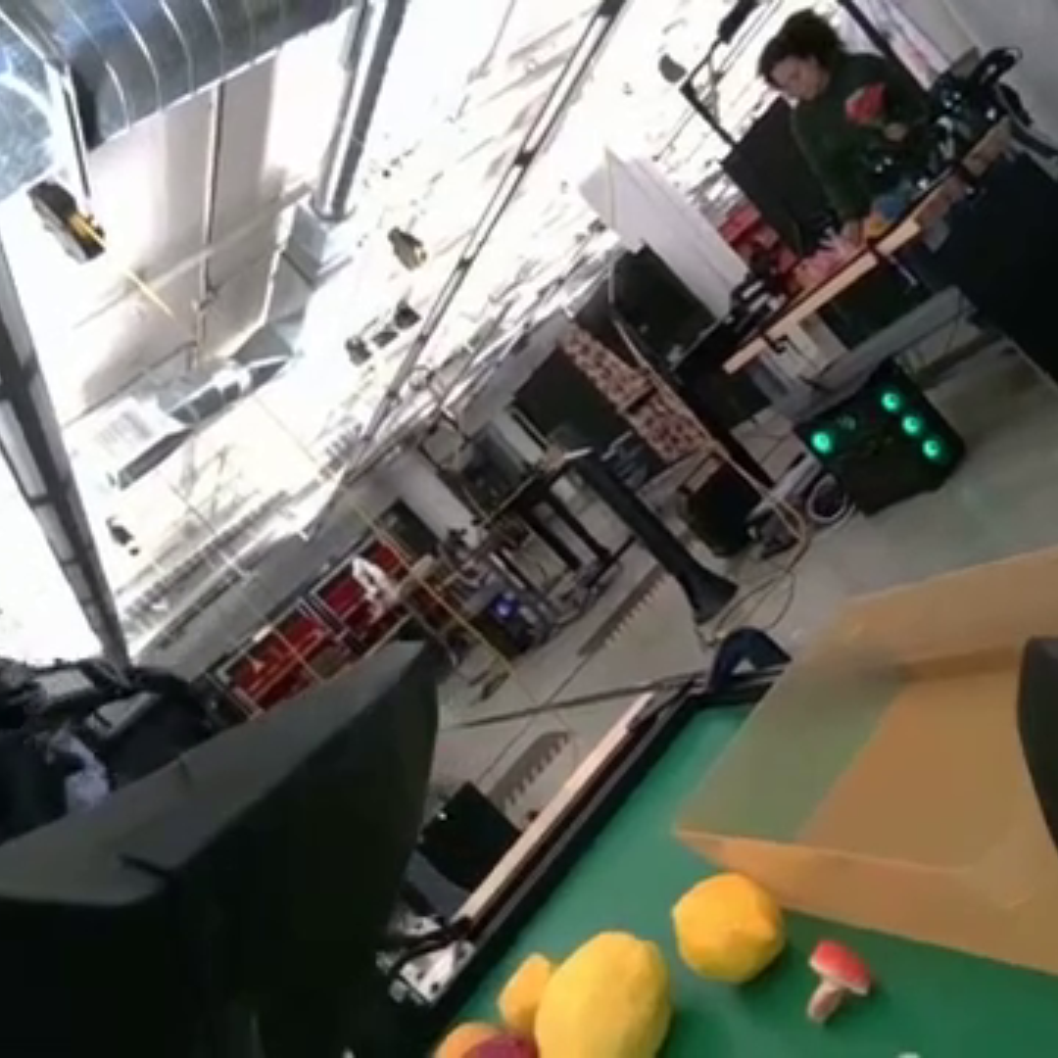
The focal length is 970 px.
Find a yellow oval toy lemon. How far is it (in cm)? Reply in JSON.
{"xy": [730, 921], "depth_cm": 47.8}
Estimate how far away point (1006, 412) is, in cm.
361.2
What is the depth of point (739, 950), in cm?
47.4
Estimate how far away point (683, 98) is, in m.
4.87
